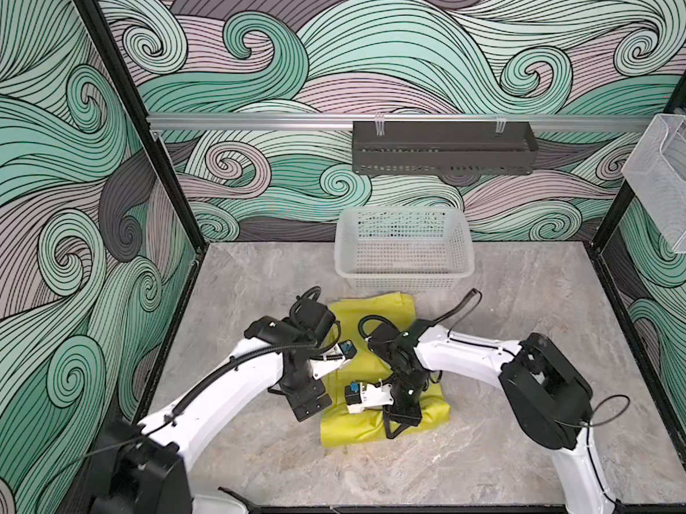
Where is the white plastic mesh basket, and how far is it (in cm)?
(427, 246), 121.5 cm
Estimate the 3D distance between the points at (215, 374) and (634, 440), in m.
0.842
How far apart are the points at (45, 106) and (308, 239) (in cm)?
67.7
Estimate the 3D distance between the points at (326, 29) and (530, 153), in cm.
50.0
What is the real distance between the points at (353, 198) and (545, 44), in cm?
57.3
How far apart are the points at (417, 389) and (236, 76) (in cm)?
75.8
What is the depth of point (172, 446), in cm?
42.8
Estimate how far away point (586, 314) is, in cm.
108.0
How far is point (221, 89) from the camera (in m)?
0.935
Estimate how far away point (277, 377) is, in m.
0.566
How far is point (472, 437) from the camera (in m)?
0.877
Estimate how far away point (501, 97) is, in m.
0.949
